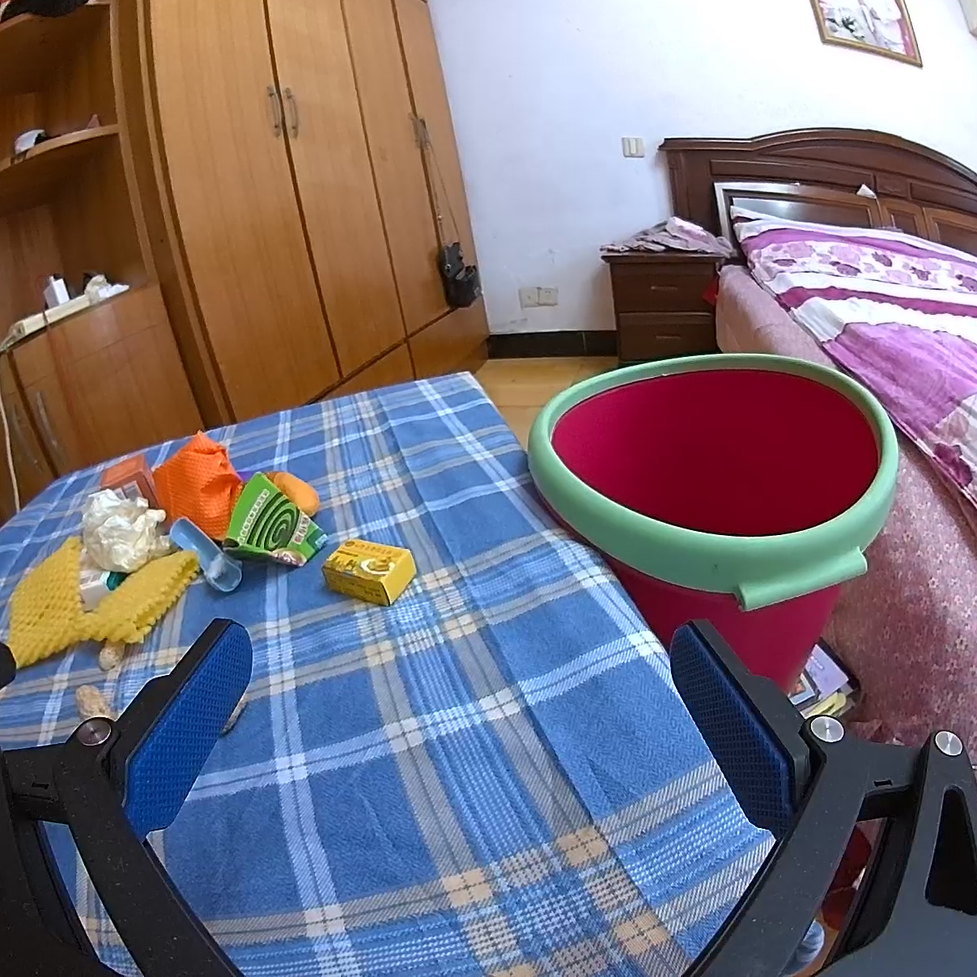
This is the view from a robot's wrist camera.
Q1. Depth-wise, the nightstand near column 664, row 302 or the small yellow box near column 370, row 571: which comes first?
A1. small yellow box

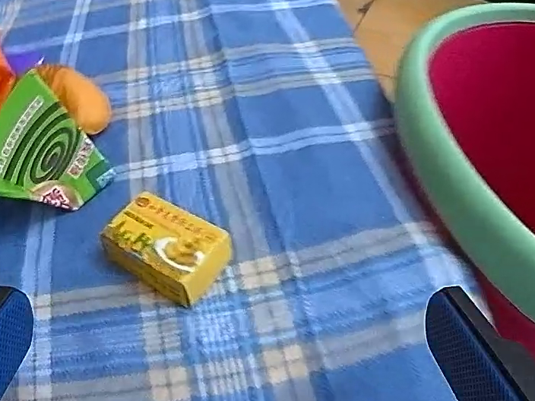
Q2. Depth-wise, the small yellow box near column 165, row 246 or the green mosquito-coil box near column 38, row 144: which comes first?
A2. small yellow box

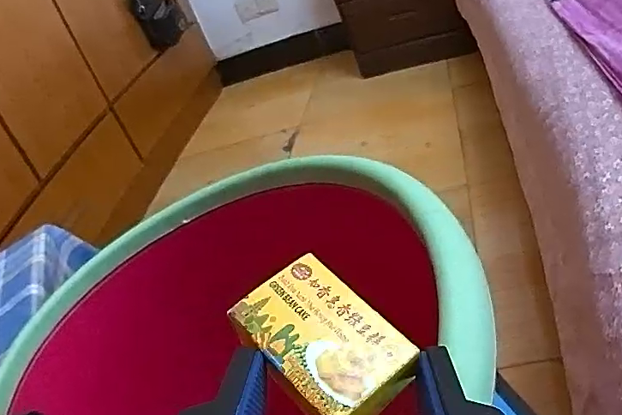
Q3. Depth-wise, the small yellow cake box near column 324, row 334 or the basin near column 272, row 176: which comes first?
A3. small yellow cake box

